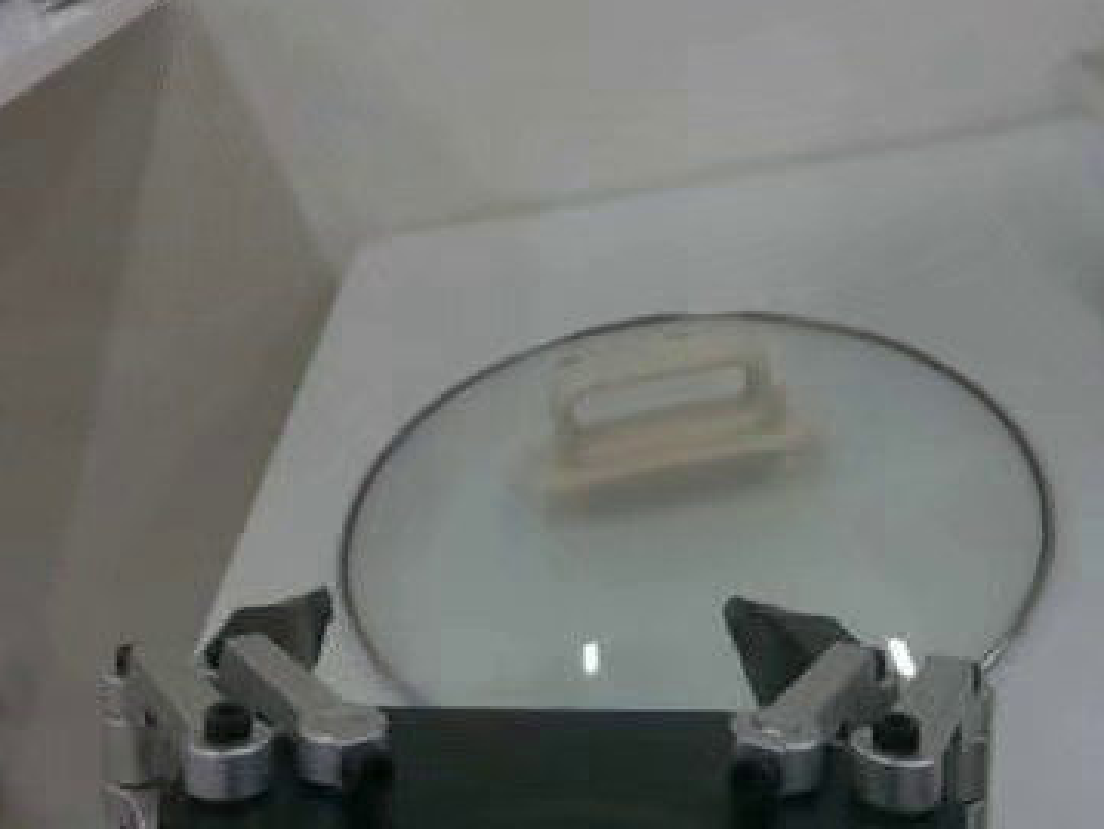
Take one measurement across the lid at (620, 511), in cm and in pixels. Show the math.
Real span ≈ 27.8 cm
Edges: (353, 511), (1046, 511)
Apparent span = 1046 - 353 = 693 px
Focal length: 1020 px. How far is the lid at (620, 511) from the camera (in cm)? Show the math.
Distance = focal length * real span / apparent span = 1020 * 27.8 / 693 = 40.9 cm
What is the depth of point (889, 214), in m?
0.585
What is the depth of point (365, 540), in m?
0.434
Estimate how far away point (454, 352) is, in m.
0.554
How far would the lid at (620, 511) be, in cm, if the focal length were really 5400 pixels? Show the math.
Distance = focal length * real span / apparent span = 5400 * 27.8 / 693 = 216.6 cm
